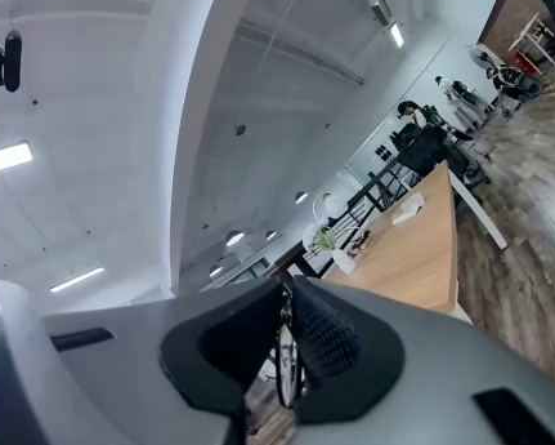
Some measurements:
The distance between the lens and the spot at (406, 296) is 0.38 meters.
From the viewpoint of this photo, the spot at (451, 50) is 2.58 meters away.
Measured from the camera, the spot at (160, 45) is 1.25 meters away.
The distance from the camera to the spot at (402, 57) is 3.62 meters.
